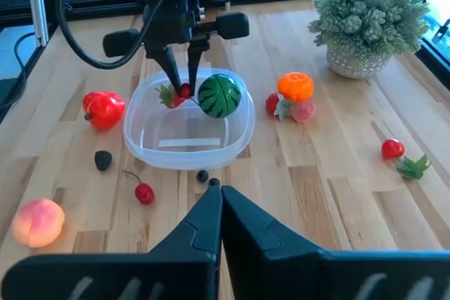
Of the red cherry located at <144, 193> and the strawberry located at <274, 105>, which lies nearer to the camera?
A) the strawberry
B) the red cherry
B
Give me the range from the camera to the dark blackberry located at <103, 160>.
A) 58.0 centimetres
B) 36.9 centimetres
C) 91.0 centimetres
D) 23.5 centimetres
B
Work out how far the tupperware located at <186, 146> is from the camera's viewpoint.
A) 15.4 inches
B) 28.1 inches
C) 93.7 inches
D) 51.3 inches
A
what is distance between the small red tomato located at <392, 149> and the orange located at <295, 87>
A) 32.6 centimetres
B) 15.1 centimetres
B
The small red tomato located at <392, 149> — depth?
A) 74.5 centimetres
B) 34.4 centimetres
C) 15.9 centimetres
B
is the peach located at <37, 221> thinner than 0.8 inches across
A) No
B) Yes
A
